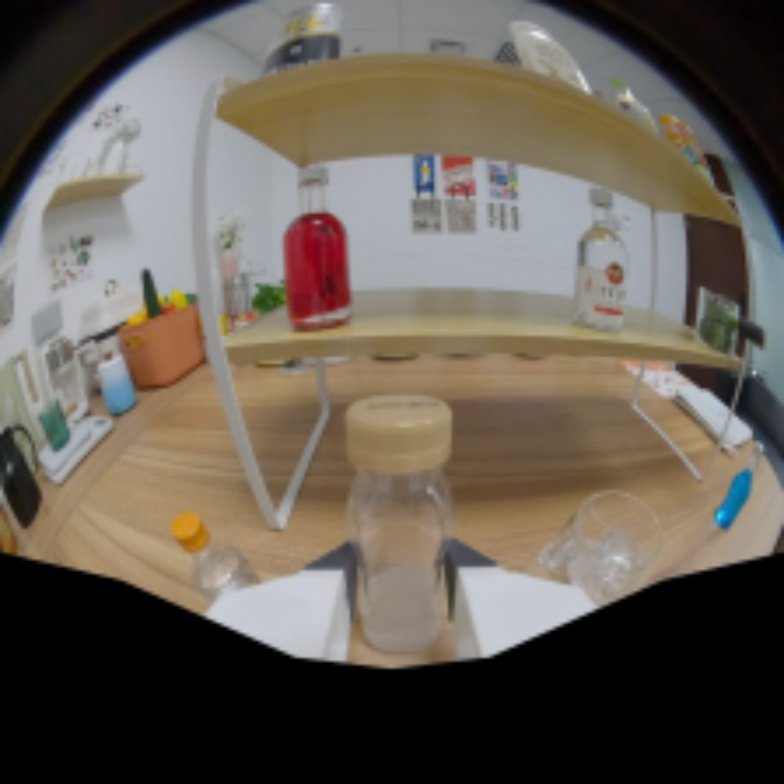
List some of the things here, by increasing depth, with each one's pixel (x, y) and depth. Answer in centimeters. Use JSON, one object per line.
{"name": "small bottle with orange cap", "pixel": [215, 568], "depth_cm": 11.6}
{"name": "clear glass cup", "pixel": [614, 540], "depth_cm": 14.0}
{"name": "clear glass liquor bottle", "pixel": [603, 264], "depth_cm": 14.0}
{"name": "red liquid bottle", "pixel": [316, 243], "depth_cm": 14.6}
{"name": "orange storage basket", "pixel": [159, 351], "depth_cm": 48.1}

